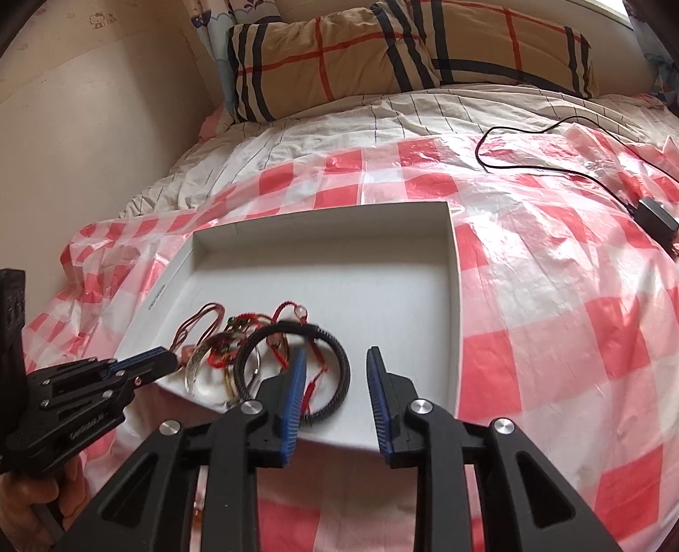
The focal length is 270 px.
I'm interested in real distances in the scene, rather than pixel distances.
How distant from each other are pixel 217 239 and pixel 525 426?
335mm

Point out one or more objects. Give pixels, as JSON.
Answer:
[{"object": "adapter", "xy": [657, 216]}, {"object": "black braided bracelet", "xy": [317, 331]}, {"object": "thin silver bangle", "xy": [197, 365]}, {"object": "white tray", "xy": [454, 302]}]

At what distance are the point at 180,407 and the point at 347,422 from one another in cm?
14.0

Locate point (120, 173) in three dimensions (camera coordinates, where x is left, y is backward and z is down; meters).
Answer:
(0.709, -0.632, -0.347)

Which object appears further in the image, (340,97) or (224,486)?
(340,97)

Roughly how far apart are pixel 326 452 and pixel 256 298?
148 mm

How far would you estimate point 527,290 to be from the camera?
0.505 feet

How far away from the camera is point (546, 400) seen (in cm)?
10.6

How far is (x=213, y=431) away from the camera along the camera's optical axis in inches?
2.67

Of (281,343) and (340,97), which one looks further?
(340,97)

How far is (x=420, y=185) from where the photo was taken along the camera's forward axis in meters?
0.298

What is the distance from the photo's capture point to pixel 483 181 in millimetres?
260

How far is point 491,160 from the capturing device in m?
0.309

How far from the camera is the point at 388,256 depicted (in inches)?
8.93

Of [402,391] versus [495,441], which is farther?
[402,391]

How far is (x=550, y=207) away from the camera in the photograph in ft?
0.624

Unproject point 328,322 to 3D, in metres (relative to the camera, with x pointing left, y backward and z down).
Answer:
(0.008, -0.200, 0.034)

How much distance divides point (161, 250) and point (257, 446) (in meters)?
0.356
